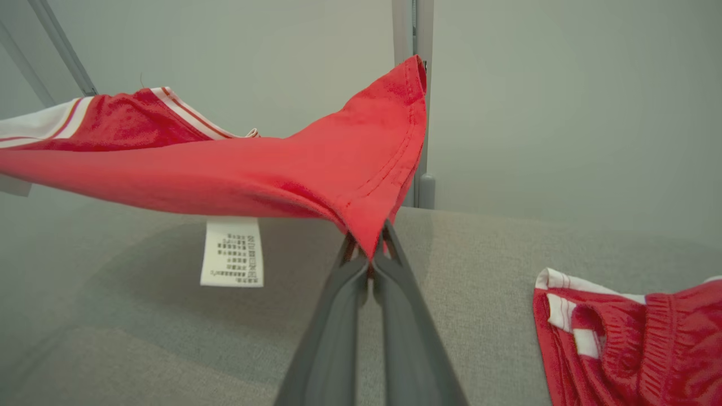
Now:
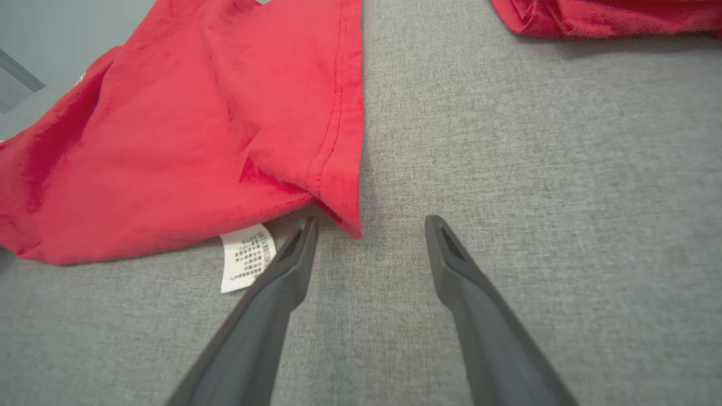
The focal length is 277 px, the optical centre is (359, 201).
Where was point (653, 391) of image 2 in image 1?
out of view
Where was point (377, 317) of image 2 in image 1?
out of view
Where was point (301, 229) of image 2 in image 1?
moved
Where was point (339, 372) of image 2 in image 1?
out of view
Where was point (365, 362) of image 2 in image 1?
out of view
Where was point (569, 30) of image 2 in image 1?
out of view
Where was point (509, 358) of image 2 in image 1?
on the gripper
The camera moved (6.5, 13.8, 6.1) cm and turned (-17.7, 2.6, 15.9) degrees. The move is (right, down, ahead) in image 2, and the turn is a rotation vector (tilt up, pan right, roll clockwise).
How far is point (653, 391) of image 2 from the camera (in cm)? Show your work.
In image 1: out of view, so can't triangulate
Estimated depth ≈ 6.8 cm
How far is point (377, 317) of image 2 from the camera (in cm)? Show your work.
In image 1: out of view, so can't triangulate
Estimated depth ≈ 9.5 cm
